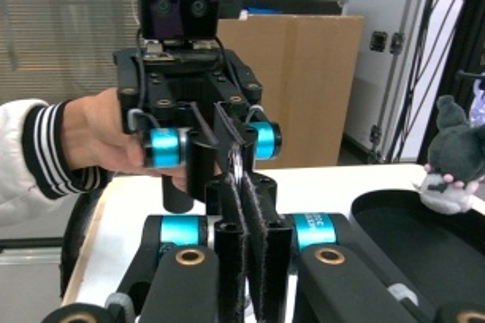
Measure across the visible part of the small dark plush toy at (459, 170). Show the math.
True size ≈ 10.0 cm
Endpoints: (446, 213), (473, 126)
Apparent size = √((473 - 446)² + (213 - 126)²) = 91 px
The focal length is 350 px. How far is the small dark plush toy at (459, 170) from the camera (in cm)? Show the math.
Distance from the camera = focal length × true size / apparent size = 350 × 10.0 / 91 = 38.5 cm
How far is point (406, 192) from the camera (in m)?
0.46
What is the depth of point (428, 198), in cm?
40.8
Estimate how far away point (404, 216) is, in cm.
45.2
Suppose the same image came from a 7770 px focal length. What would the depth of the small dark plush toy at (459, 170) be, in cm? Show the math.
Distance from the camera = focal length × true size / apparent size = 7770 × 10.0 / 91 = 853.8 cm
